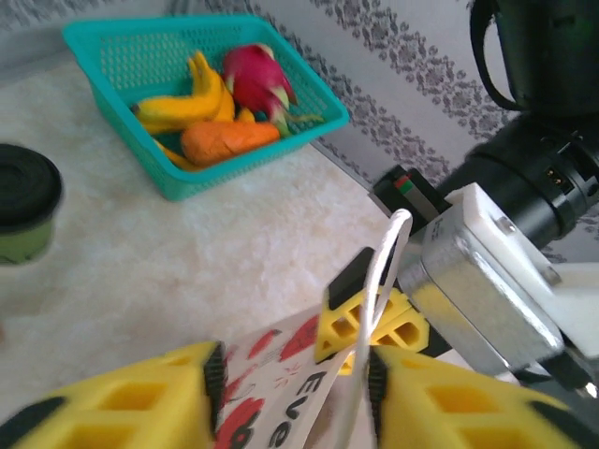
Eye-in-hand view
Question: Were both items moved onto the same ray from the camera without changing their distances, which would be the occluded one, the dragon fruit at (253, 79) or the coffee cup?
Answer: the dragon fruit

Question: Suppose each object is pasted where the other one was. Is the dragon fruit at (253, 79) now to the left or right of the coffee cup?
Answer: left

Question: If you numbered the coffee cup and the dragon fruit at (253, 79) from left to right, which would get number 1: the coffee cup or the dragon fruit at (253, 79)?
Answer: the coffee cup

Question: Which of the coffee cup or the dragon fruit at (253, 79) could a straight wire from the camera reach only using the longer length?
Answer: the dragon fruit

